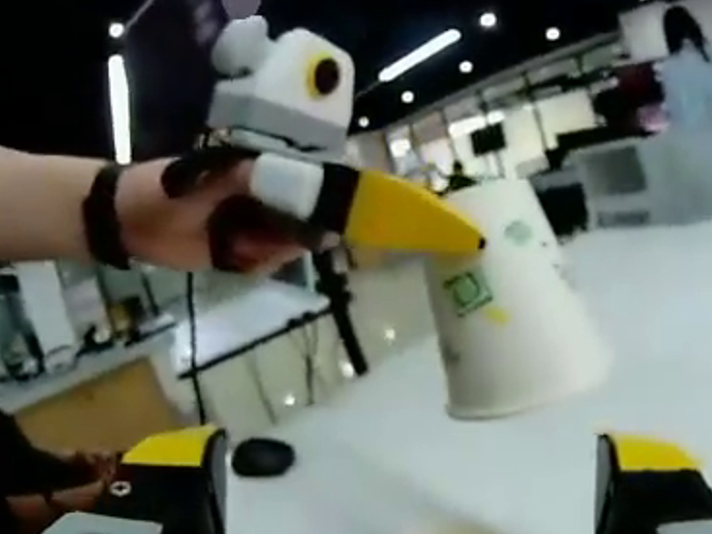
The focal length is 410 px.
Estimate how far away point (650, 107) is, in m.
2.46
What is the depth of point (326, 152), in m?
0.24
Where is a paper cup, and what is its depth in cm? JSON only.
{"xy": [522, 346], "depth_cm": 13.9}
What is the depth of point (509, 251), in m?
0.14
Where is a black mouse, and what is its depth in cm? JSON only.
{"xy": [258, 457], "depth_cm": 45.8}
